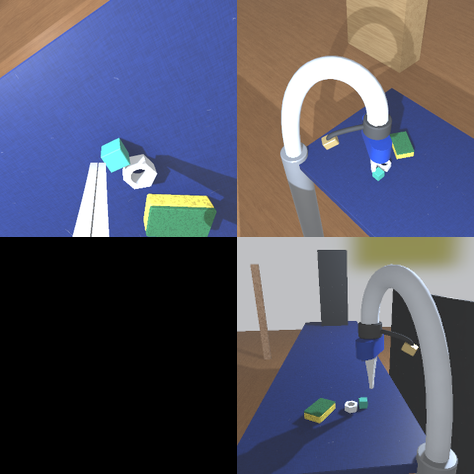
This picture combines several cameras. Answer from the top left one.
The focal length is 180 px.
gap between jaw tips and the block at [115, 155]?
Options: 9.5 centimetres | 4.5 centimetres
4.5 centimetres
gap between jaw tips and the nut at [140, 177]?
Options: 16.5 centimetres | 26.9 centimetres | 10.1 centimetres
10.1 centimetres
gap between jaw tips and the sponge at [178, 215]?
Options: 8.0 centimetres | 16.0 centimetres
16.0 centimetres
